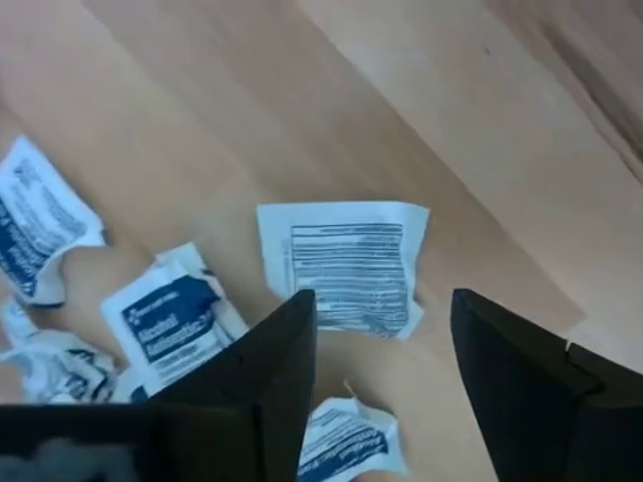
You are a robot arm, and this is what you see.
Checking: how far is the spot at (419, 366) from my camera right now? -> ~14.1 cm
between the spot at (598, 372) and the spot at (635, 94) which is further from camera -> The spot at (635, 94)
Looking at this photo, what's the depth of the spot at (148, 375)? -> ~14.0 cm
